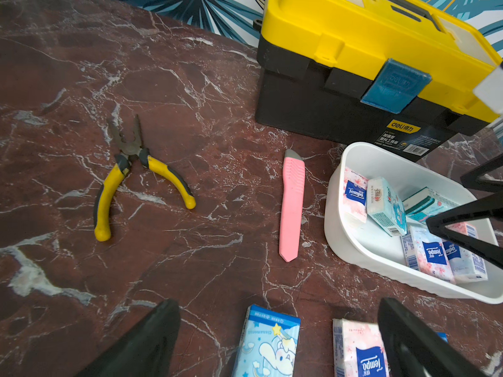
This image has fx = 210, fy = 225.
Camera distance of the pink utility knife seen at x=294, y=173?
I'd say 0.311 m.
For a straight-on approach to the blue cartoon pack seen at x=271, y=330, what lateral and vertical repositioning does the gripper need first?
Just 0.006 m to the left and 0.115 m down.
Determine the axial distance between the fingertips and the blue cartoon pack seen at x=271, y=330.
Approx. 0.059 m.
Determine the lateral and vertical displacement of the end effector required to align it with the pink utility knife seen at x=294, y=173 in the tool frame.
The in-plane displacement from the gripper axis to the pink utility knife seen at x=294, y=173 amounts to 0.024 m to the right and 0.035 m down.
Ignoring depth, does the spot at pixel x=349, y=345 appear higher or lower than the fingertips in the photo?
In the photo, the spot at pixel x=349, y=345 appears lower than the fingertips.
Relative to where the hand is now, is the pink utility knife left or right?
It's right for the pink utility knife.
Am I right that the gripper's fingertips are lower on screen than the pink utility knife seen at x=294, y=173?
Yes.
